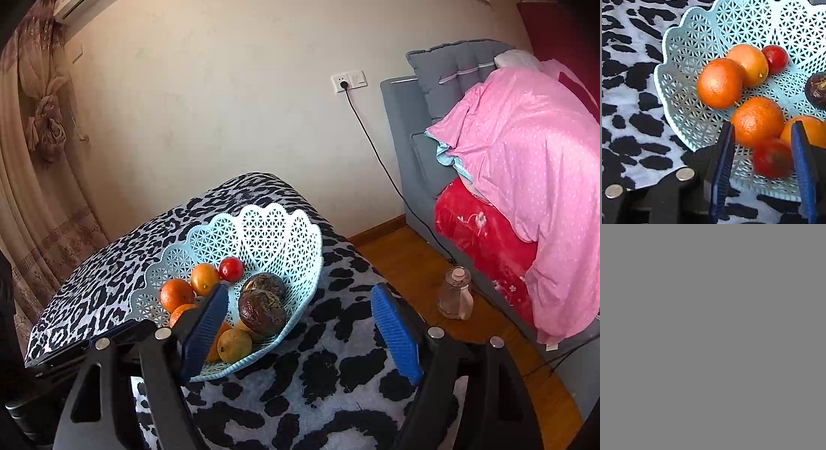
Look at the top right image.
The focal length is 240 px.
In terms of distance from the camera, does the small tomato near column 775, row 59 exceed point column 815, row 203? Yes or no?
yes
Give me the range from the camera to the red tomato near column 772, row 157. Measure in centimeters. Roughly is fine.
approx. 14 centimetres
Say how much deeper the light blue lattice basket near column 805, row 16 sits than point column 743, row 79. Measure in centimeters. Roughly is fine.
approx. 6 centimetres
